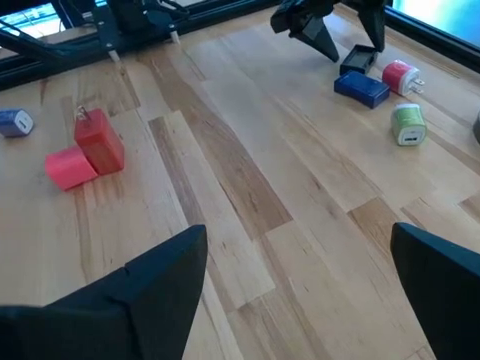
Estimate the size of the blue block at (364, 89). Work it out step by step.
Real size ≈ 6.4 cm
Endpoints: (338, 78), (385, 99)
Apparent size = sqrt((385 - 338)^2 + (99 - 78)^2) = 51 px
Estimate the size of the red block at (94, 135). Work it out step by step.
Real size ≈ 7.3 cm
Endpoints: (79, 110), (116, 170)
Apparent size = sqrt((116 - 79)^2 + (170 - 110)^2) = 70 px
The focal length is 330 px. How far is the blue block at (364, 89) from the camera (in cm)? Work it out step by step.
Depth = focal length * real size / apparent size = 330 * 6.4 / 51 = 41.4 cm
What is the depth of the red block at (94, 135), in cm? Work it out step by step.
Depth = focal length * real size / apparent size = 330 * 7.3 / 70 = 34.4 cm
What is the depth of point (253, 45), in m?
0.53
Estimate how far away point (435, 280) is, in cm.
8.3
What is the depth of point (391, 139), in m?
0.36
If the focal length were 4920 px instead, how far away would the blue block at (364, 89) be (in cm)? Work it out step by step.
Depth = focal length * real size / apparent size = 4920 * 6.4 / 51 = 617.4 cm
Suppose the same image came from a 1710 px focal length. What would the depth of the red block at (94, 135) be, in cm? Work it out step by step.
Depth = focal length * real size / apparent size = 1710 * 7.3 / 70 = 178.3 cm
